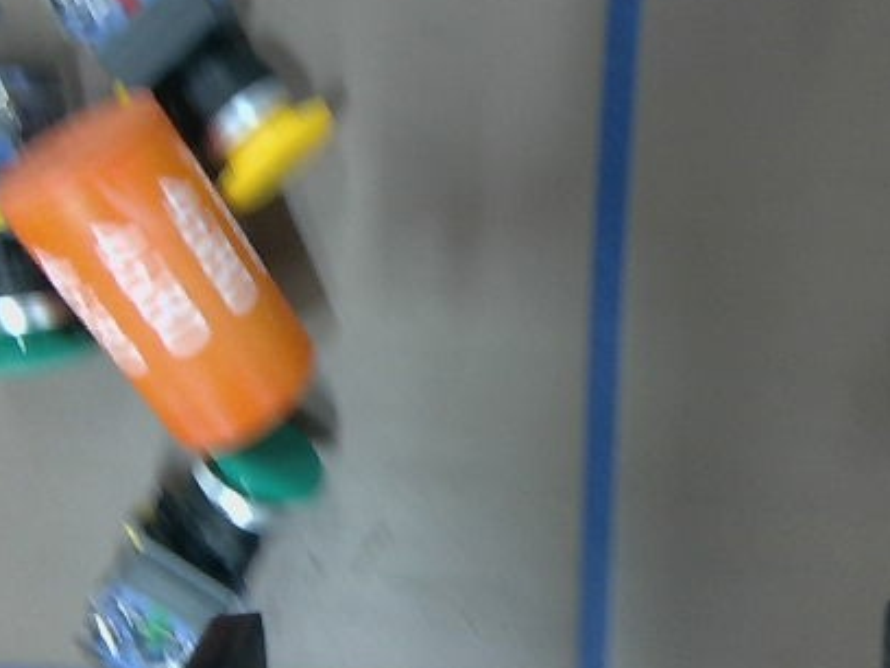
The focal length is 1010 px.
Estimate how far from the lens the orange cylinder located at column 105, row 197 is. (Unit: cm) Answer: 23.1 cm, roughly.
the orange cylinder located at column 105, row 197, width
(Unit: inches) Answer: About 1.7 in, judging by the image.
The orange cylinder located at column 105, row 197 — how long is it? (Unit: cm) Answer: Roughly 9.2 cm at its longest.
